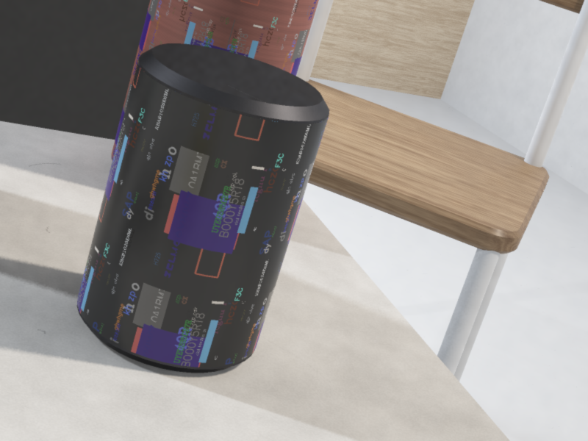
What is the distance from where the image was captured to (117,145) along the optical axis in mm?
446

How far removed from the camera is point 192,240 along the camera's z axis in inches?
16.83

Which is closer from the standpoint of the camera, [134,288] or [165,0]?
[134,288]

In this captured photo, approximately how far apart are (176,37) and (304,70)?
125.1cm

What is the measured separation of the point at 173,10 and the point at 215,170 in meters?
0.192

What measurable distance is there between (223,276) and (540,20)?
3598mm

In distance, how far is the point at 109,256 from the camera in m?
0.443

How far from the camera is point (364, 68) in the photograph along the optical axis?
4090 mm

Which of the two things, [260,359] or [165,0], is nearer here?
[260,359]

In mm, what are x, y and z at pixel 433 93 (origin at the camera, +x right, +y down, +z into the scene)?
(500, -455, 4268)

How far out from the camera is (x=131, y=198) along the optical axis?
0.433 meters

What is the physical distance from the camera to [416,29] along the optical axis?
4.116 meters

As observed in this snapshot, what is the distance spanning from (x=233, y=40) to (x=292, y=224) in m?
0.159

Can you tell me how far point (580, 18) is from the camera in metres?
1.691

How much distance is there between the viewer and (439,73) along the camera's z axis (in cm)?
424.1

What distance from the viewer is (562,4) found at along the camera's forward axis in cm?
170.2

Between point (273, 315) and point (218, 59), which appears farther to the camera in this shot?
point (273, 315)

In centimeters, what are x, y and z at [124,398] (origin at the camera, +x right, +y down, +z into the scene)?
(-6.0, 6.3, 42.1)

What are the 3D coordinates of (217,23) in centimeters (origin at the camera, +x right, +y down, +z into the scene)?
(-3.7, -9.6, 57.8)

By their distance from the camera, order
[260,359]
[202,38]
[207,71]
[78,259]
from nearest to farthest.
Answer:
[207,71], [260,359], [78,259], [202,38]

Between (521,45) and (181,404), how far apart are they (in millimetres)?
3658

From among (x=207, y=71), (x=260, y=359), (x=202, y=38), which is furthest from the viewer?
(x=202, y=38)

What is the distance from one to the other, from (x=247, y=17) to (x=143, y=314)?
0.642 feet
